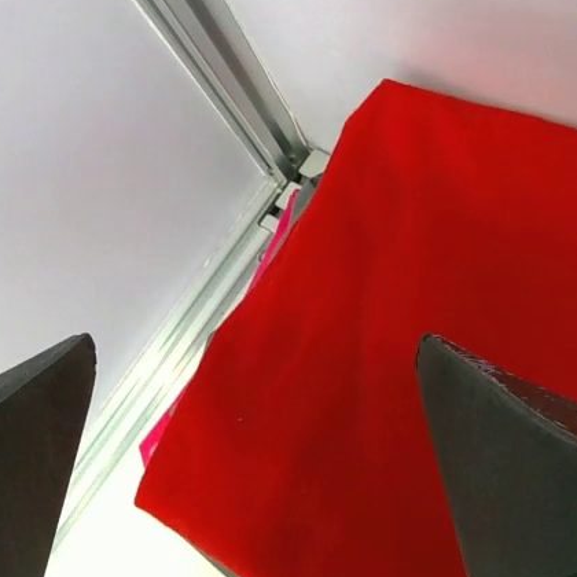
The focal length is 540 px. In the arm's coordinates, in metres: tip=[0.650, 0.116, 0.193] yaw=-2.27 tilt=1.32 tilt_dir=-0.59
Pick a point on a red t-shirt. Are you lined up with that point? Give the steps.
Red t-shirt: at (436, 290)
Where the gripper would land, going straight down: (323, 400)
Gap right in the picture ≈ 0.048 m
Gap up in the picture ≈ 0.041 m
Picture right, in the arm's axes = (cos(yaw), sin(yaw)) = (cos(-2.27), sin(-2.27)) = (-0.644, -0.765)
Picture up, in the arm's axes = (-sin(yaw), cos(yaw)) = (0.765, -0.644)
Move = gap right × picture right + gap up × picture up = 0.048 × (-0.644, -0.765) + 0.041 × (0.765, -0.644) = (0.000, -0.063) m
Target = tip + move = (0.650, 0.116) + (0.000, -0.063) = (0.650, 0.053) m
Length of the move = √(0.000² + (-0.063)²) = 0.063 m
Lined up (within 0.02 m)? 0.063 ≥ 0.02, so no
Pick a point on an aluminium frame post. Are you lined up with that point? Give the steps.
Aluminium frame post: at (209, 43)
Where the gripper would land, going straight down: (323, 400)
Gap right in the picture ≈ -0.050 m
Gap up in the picture ≈ 0.197 m
Picture right, in the arm's axes = (cos(yaw), sin(yaw)) = (cos(-2.27), sin(-2.27)) = (-0.644, -0.765)
Picture up, in the arm's axes = (-sin(yaw), cos(yaw)) = (0.765, -0.644)
Move = gap right × picture right + gap up × picture up = -0.050 × (-0.644, -0.765) + 0.197 × (0.765, -0.644) = (0.183, -0.089) m
Target = tip + move = (0.650, 0.116) + (0.183, -0.089) = (0.833, 0.027) m
Length of the move = √(0.183² + (-0.089)²) = 0.203 m
Lined up (within 0.02 m)? 0.203 ≥ 0.02, so no
